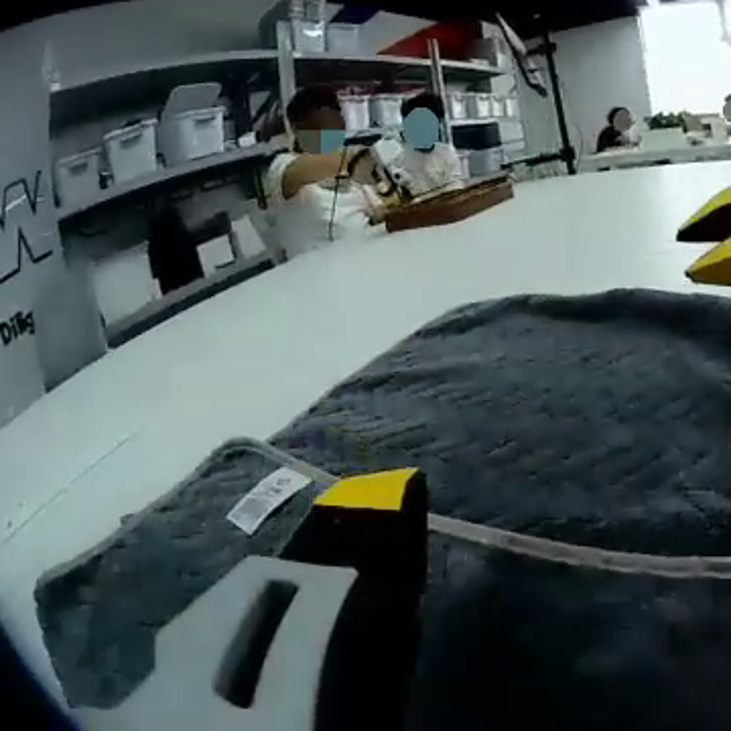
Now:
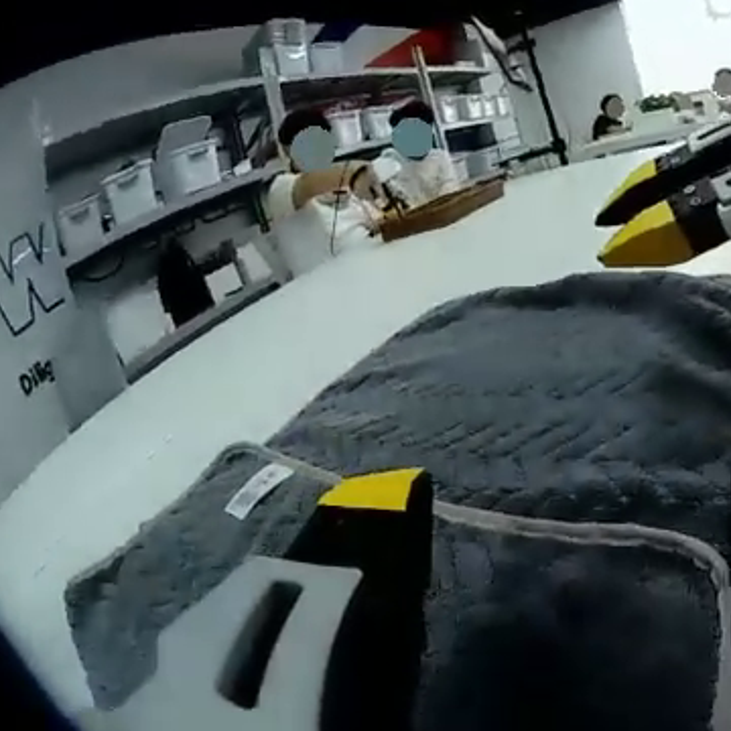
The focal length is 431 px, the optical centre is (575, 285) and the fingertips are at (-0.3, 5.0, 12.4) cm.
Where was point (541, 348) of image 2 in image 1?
[590, 364]
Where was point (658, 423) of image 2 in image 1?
out of view
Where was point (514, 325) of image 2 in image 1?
[556, 337]
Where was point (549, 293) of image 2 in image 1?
[590, 306]
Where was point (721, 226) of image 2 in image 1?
out of view
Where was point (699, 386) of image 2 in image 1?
out of view
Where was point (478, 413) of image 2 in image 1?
[528, 430]
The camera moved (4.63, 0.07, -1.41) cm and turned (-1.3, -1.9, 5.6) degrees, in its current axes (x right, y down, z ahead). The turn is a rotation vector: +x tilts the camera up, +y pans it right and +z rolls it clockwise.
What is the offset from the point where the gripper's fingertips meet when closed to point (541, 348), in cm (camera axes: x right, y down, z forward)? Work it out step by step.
In image 1: (590, 364)
Lens distortion: small
Corrected for the turn = (590, 364) rotated by (1.3, 1.9, -5.6) degrees = (611, 352)
Parallax in x = 611 - 541 = 70 px
Pixels from centre = 611 - 575 = 36 px
Depth = (focal length * move right - pixels from centre * move ahead) / parallax = (431 * 4.63 - 36 * (-1.41)) / 70 = (1995.53 - (-50.76)) / 70 = 2046.29 / 70 = 29.2 cm
Right of the camera = (x - centre x) * depth / focal length = (541 - 575) * 29.2 / 431 = -2.3 cm
Down from the camera = (y - centre y) * depth / focal length = (348 - 285) * 29.2 / 431 = 4.3 cm
From the fingertips = (right, down, depth) - fingertips = (-2.3, 4.3, 29.2) - (-0.3, 5.0, 12.4) = (-2.0, -0.7, 16.8) cm
If I closed now, would that point be between the fingertips? no
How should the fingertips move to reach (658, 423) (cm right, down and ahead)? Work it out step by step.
In image 1: out of view, so can't triangulate
Depth: about 18.8 cm
Right of the camera: about 3.8 cm
Down from the camera: about 6.3 cm
From the fingertips = (right, down, depth) - fingertips = (3.8, 6.3, 18.8) - (-0.3, 5.0, 12.4) = (4.1, 1.3, 6.4) cm
If I closed now, would that point be between the fingertips? no
